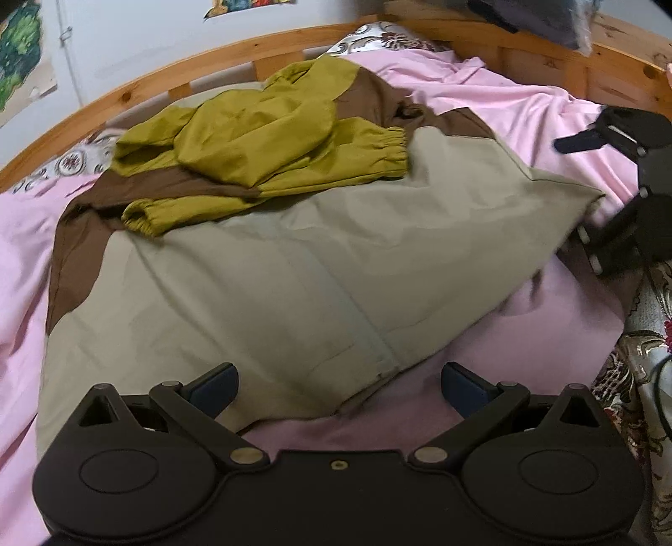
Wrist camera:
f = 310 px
Distance of the wooden bed rail at pixel (177, 80) from camera < 800 mm? Return a boolean.
true
Distance of the pink sheet at pixel (517, 105) from camera < 150 mm? Return a boolean.
false
Distance of point (547, 115) from camera < 200 mm? Return a boolean.
false
Distance of point (110, 368) from camera < 100 mm? Return a boolean.
false
